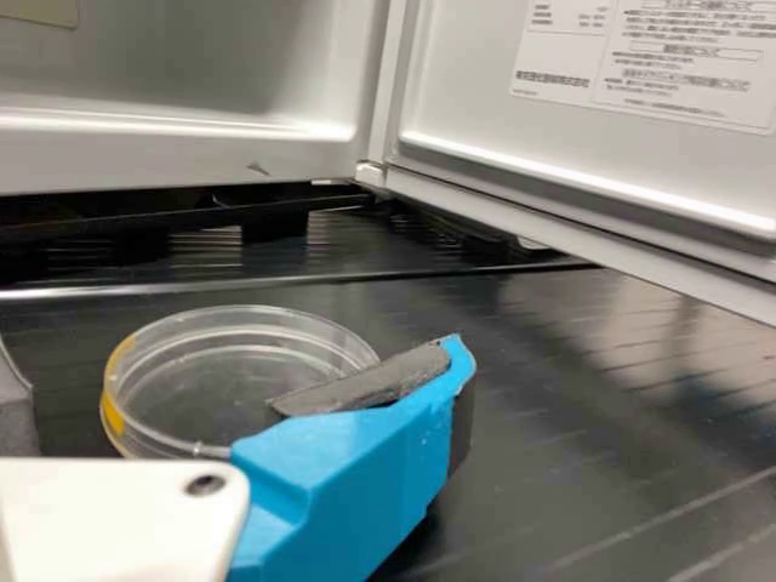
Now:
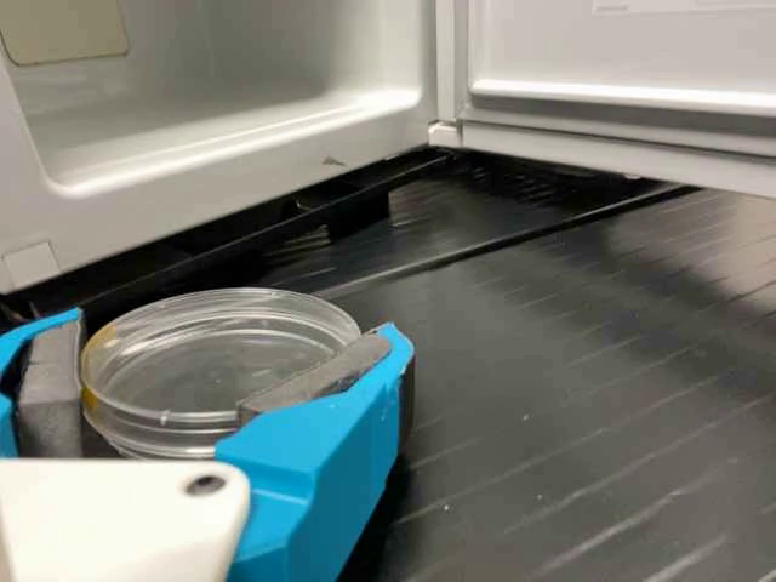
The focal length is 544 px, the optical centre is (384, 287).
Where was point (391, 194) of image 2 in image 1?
[311, 216]
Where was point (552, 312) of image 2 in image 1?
[436, 336]
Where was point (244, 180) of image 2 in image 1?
[168, 159]
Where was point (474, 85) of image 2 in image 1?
[404, 134]
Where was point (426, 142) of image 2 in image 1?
[352, 177]
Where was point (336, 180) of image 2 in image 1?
[258, 186]
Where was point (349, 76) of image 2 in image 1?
[291, 102]
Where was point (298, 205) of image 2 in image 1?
[215, 200]
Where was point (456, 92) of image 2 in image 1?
[387, 139]
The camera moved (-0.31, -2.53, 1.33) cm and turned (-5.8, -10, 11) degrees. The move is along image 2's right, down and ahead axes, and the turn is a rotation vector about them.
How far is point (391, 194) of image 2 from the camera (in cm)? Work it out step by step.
In image 1: (311, 216)
Lens distortion: small
Without the rotation = (311, 216) rotated by (5.8, 10, -11) degrees = (388, 167)
Shift in y = 167 - 194 = -27 px
Pixels from centre = 167 - 287 = -120 px
Depth = (focal length · move down - pixels from centre · move ahead) / shift = (544 · (-2.53) - (-120) · 1.33) / (-27) = (-1376.32 - (-159.6)) / (-27) = -1216.72 / (-27) = 45.1 cm
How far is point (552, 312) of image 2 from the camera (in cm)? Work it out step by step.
In image 1: (436, 336)
Lens distortion: small
Without the rotation = (436, 336) rotated by (5.8, 10, -11) degrees = (537, 261)
Shift in y = 261 - 312 = -51 px
Pixels from centre = 261 - 287 = -26 px
Depth = (focal length · move down - pixels from centre · move ahead) / shift = (544 · (-2.53) - (-26) · 1.33) / (-51) = (-1376.32 - (-34.58)) / (-51) = -1341.74 / (-51) = 26.3 cm
